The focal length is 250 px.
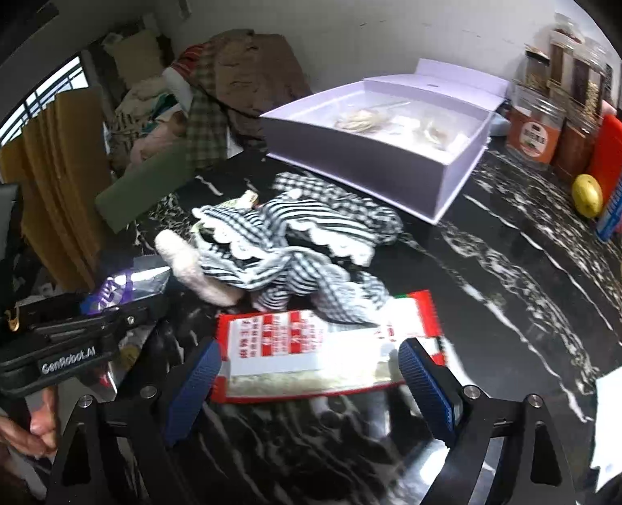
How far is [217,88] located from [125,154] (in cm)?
144.1

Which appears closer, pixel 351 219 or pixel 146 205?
pixel 351 219

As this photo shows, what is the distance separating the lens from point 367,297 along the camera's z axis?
0.138m

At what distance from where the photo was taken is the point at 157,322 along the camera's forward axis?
0.545ft

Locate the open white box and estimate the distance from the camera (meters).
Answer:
(380,143), 0.181 meters

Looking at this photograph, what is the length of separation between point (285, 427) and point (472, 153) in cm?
28.9

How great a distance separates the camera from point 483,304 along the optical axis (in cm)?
13.9

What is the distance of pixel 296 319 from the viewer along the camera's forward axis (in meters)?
0.146

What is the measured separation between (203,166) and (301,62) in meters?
0.570

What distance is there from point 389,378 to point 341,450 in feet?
0.159

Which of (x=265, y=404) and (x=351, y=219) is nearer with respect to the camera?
(x=265, y=404)

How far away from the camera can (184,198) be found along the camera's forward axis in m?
0.277

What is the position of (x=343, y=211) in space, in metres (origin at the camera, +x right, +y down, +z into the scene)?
(0.021, -0.027, 0.160)

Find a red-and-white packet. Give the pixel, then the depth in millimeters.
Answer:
(315, 349), 134 millimeters

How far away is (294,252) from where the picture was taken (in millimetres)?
135

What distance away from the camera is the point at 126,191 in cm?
76.0

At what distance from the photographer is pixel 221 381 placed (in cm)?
13.0

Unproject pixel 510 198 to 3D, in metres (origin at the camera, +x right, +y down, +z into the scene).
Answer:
(0.219, -0.065, 0.205)

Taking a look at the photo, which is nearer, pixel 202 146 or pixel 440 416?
pixel 440 416
